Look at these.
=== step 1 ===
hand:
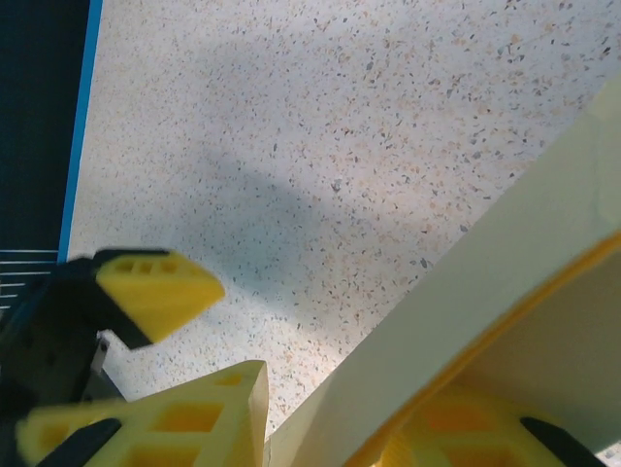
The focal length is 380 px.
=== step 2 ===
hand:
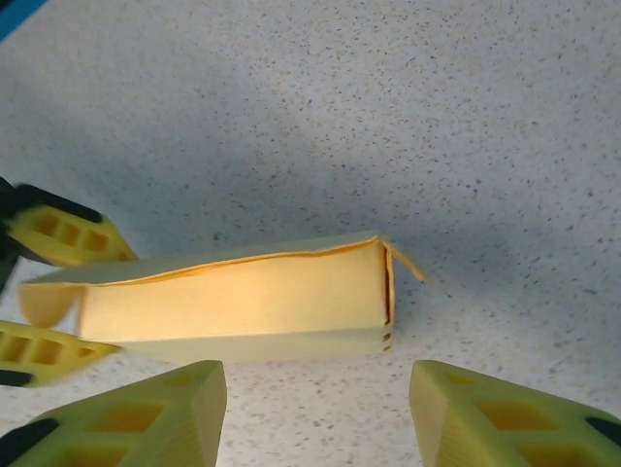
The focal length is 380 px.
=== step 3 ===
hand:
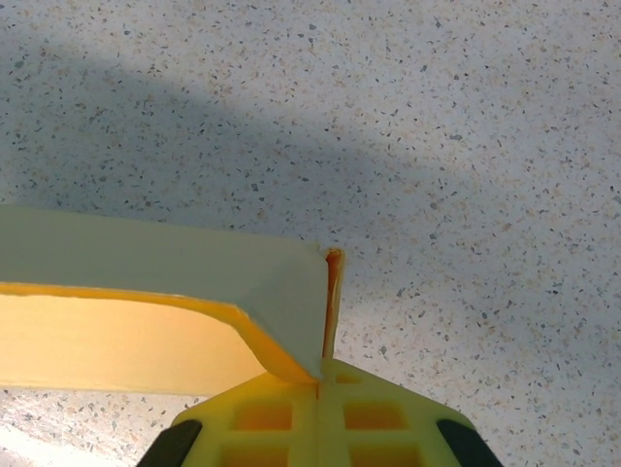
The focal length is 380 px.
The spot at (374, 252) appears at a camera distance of 21 cm.
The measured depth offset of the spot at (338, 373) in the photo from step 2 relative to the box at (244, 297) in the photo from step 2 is 11 cm.
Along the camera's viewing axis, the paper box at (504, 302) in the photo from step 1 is 5 cm out.
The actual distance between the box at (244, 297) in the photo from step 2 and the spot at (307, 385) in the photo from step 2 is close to 14 cm.
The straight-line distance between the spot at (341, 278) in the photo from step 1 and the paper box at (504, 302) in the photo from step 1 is 18 cm.
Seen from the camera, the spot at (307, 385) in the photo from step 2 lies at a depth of 27 cm.
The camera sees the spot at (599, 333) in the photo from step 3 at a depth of 21 cm.
